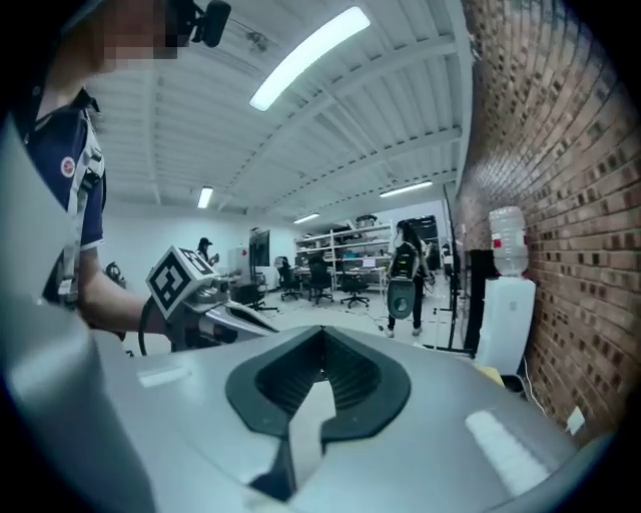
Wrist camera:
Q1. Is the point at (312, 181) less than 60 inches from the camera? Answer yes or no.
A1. no

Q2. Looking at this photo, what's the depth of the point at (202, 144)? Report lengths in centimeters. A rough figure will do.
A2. around 167 centimeters

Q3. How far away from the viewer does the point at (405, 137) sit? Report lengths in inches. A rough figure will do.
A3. around 76 inches

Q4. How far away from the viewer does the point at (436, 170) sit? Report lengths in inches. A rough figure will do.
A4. around 110 inches

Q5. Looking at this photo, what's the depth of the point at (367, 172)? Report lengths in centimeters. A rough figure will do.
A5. around 307 centimeters

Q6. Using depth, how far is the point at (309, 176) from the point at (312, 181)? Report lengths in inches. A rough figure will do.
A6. around 9 inches

